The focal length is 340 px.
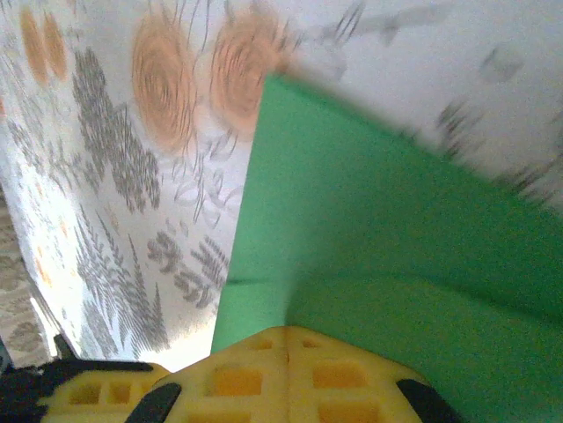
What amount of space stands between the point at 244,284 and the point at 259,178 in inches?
1.32

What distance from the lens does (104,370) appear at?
0.447 feet

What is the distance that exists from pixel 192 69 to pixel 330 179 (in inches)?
2.08

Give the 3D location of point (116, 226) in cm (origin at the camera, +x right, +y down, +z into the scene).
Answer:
(-8.5, 0.8, 17.4)

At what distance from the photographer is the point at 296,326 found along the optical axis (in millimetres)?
88

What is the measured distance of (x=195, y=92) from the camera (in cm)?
9.5

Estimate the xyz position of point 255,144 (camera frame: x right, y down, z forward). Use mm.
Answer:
(-7, -16, 82)

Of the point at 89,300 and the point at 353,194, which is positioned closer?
the point at 353,194

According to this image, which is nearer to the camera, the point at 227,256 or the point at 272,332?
the point at 272,332

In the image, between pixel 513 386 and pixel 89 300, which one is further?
pixel 89 300

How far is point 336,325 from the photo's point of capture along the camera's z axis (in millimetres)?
80

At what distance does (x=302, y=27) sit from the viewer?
2.57 inches

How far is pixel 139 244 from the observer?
0.16 metres

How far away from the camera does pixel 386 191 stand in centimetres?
6.2

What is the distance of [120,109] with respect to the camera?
0.13 metres

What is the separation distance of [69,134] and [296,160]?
6.67 inches

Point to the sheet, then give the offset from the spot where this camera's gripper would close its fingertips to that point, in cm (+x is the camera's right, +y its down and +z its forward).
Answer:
(387,239), offset (1.9, -3.0, -2.8)

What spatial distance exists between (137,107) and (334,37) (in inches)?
3.42
